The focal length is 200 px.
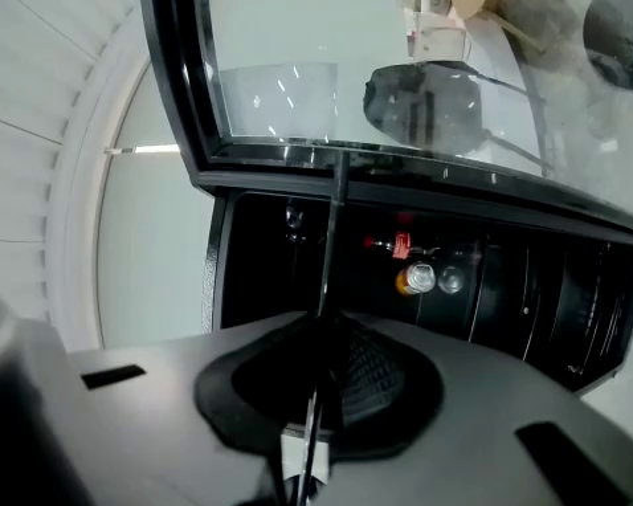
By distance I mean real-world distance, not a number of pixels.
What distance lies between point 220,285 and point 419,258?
36.5cm

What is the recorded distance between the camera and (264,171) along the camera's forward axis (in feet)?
0.570

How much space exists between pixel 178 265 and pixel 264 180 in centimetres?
104.8

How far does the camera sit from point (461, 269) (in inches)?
14.53

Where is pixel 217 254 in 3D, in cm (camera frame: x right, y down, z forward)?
(-12.9, 0.6, 25.0)

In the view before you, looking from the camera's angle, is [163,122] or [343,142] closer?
[343,142]

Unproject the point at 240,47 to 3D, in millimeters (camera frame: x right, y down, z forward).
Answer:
(-68, -165, 106)

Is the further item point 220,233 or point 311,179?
point 220,233

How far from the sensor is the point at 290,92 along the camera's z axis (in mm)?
136

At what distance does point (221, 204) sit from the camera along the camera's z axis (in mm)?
245

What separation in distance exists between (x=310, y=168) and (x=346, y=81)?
0.082m

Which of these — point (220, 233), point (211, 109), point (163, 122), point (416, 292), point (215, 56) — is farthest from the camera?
point (163, 122)

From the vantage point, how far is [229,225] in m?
0.245

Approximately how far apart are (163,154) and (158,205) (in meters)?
0.307

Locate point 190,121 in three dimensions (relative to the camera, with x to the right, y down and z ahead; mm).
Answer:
(-122, -118, 144)

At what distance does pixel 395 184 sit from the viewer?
0.160 meters

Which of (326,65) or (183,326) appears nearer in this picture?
(326,65)

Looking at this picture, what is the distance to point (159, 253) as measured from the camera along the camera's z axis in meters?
0.972

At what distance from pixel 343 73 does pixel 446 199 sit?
0.465ft

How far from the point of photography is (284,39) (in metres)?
0.099

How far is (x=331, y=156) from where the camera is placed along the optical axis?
0.534 feet

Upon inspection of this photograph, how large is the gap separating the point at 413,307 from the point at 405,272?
125mm

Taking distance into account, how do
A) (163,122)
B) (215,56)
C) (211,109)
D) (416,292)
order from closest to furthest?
(215,56)
(211,109)
(416,292)
(163,122)
